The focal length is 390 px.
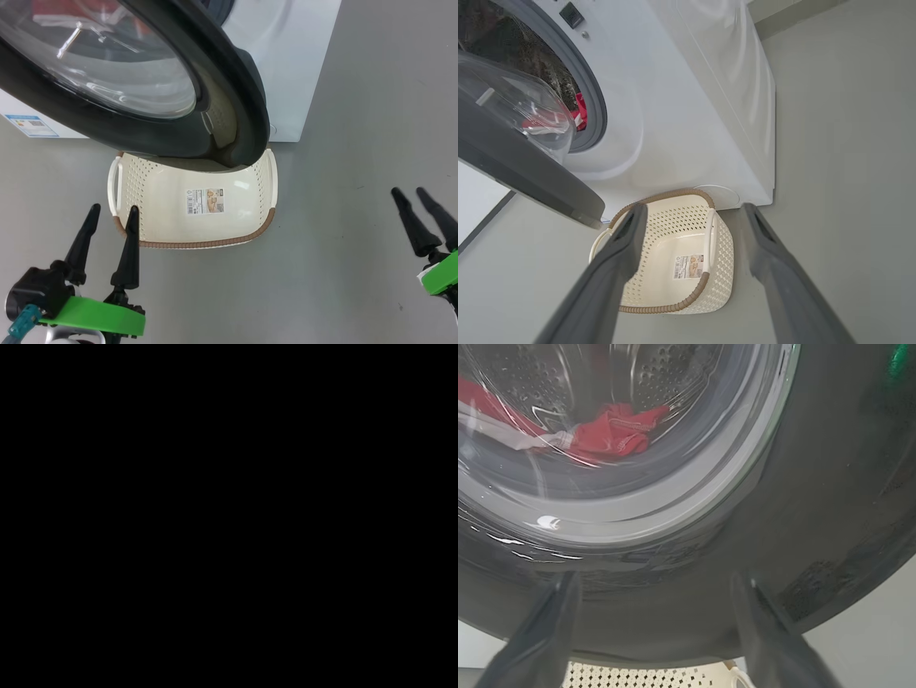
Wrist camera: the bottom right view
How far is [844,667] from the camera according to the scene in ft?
2.165

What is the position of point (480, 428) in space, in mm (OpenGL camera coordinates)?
(-188, 80, -337)

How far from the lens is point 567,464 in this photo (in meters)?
0.368

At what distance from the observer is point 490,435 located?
0.344m

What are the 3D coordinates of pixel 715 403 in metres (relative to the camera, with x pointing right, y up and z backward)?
(0.024, 0.097, -0.336)

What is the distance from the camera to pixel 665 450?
357 mm

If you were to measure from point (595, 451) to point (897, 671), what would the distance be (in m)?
0.635

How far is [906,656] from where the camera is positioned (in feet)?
2.342

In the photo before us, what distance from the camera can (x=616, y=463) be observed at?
14.56 inches

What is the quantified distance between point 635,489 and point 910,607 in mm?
731

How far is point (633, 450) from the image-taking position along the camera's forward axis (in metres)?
0.370

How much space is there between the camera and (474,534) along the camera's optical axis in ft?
0.998

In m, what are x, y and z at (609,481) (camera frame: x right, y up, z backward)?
(-0.074, 0.032, -0.365)

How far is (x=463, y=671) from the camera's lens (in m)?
0.495
